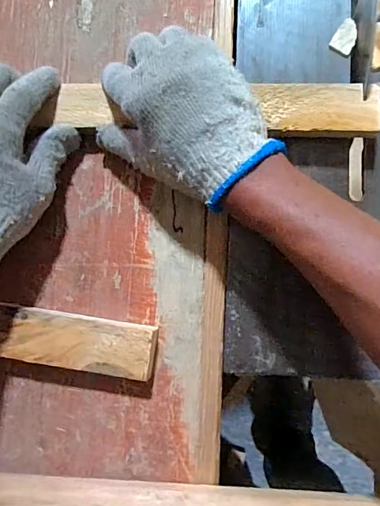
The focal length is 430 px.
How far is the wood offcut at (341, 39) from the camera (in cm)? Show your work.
Endpoints: (353, 19), (335, 52)
True span ≈ 3.1 cm
Apparent span = √((353 - 335)² + (52 - 19)²) = 38 px
Distance from the camera = focal length · true span / apparent span = 430 · 3.1 / 38 = 35.1 cm
